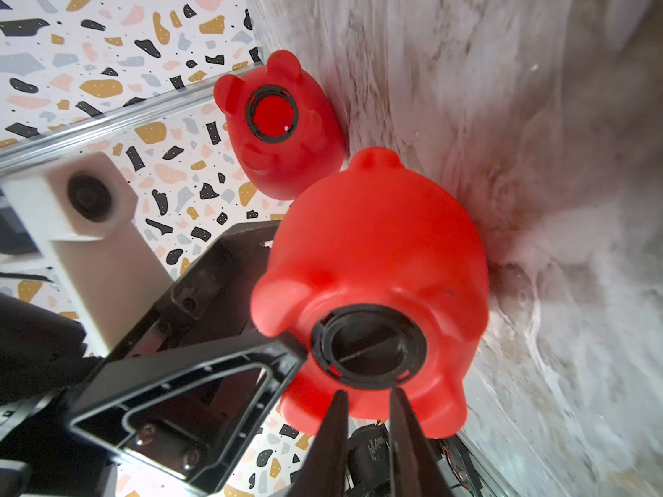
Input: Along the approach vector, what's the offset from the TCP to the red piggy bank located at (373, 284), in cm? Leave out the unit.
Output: 1.0
